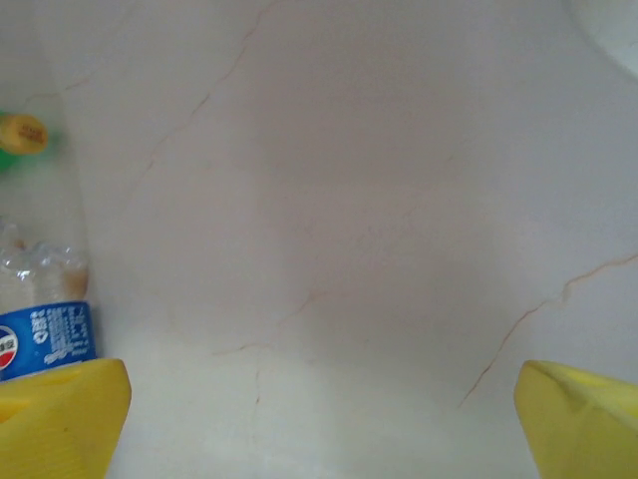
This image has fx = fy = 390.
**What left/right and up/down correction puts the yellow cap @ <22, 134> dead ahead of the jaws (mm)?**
left by 226 millimetres, then up by 12 millimetres

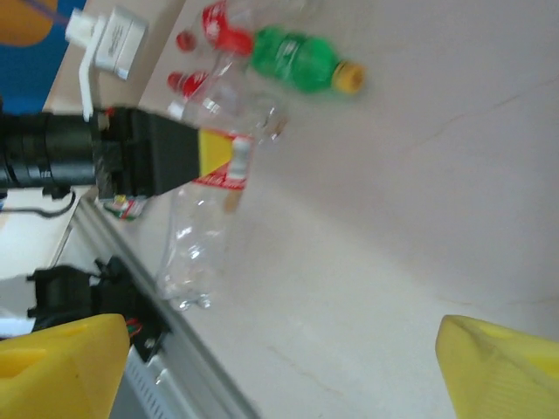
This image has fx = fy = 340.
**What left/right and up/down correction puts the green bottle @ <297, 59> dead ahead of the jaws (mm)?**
right by 16 millimetres, then up by 51 millimetres

